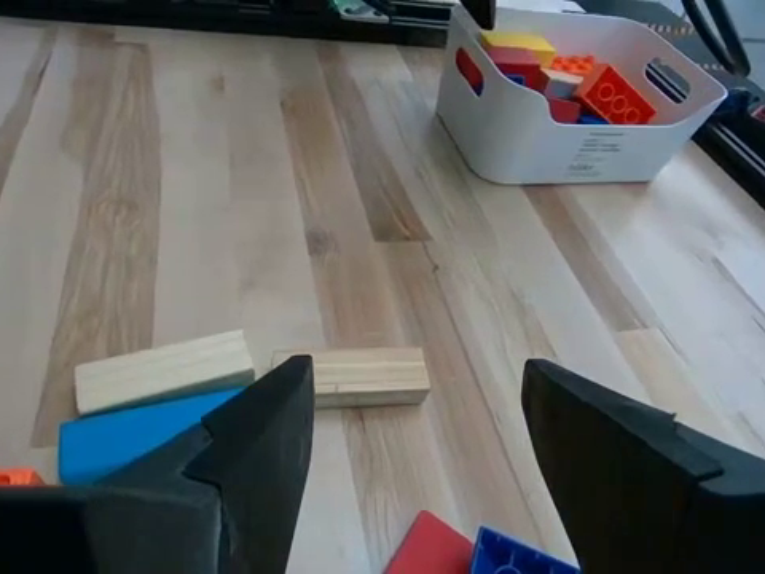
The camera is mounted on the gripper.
What's the along-axis gap between the gripper tips and the orange block at (606, 93)?
[A] 825 mm
[B] 396 mm

[B]

Is the small blue brick at (102, 439) found on the right side of the jaws from the camera's view?
[A] No
[B] Yes

[A]

Which way should you move, and how far in each direction, so you point directly at the orange block at (606, 93)?
[A] 195 mm to the right, 59 mm down
[B] 195 mm to the left, 59 mm up
[C] 195 mm to the left, 59 mm down
[D] 195 mm to the right, 59 mm up

[D]

The small blue brick at (102, 439): still ahead of the fingertips after they advance 100 mm in the direction they face?
[A] No
[B] Yes

[A]

